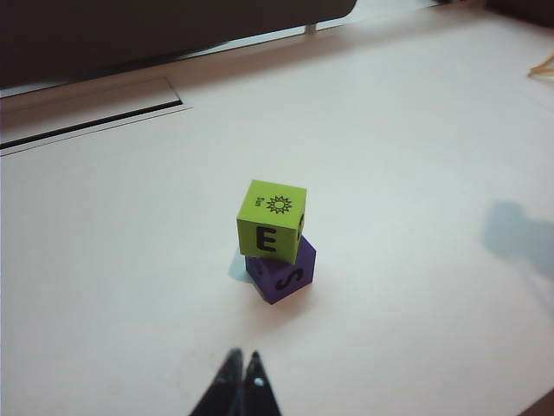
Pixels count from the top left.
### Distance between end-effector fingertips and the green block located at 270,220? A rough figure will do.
0.23 m

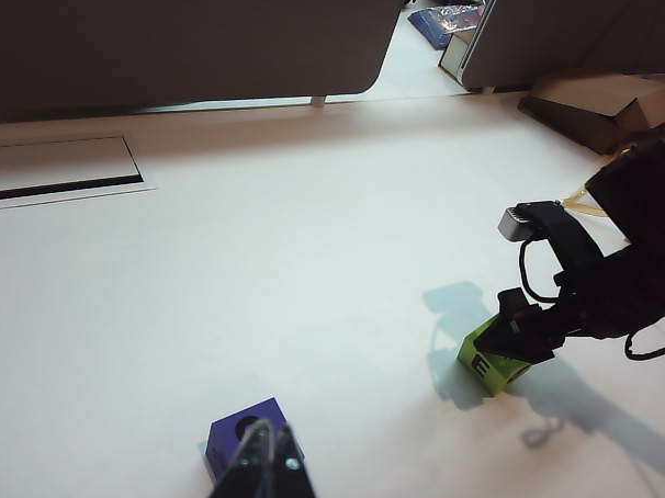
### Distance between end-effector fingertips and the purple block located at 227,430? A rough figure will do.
0.28 m

